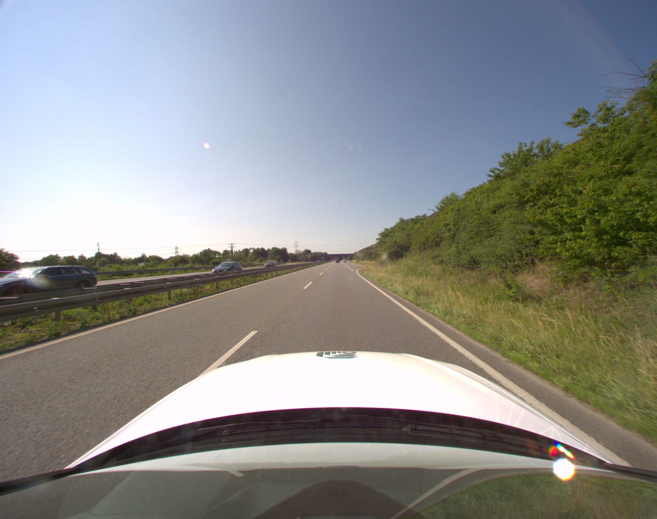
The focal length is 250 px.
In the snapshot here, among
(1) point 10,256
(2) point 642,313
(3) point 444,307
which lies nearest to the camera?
(2) point 642,313

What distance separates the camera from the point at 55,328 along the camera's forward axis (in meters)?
5.64

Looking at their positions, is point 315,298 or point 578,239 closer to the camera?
point 578,239

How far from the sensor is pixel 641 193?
219 inches

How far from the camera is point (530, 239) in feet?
28.5

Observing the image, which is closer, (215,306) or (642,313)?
(642,313)

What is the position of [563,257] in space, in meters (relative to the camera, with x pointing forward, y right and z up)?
(6.75, 6.31, 0.00)

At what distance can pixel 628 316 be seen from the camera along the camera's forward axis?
14.7 ft

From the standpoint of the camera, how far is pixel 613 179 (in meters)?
6.93

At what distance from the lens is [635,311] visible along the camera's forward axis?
4947 millimetres

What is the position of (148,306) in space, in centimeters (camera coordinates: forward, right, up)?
(842, -634, -163)

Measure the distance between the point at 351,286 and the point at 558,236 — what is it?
875cm

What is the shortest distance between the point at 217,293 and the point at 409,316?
366 inches

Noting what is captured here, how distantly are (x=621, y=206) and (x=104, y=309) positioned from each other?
49.8ft

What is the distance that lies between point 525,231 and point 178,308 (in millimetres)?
12655

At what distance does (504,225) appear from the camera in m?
10.4

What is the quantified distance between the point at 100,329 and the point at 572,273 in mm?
12278

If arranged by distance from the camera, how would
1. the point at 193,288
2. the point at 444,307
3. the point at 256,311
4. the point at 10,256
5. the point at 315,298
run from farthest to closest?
the point at 10,256 > the point at 193,288 > the point at 315,298 > the point at 256,311 > the point at 444,307

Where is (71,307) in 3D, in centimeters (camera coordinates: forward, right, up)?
(603, -642, -121)

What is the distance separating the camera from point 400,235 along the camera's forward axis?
36279 millimetres

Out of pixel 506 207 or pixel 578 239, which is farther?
pixel 506 207

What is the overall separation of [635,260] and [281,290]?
1176 cm

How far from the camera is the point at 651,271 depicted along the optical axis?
5.13m
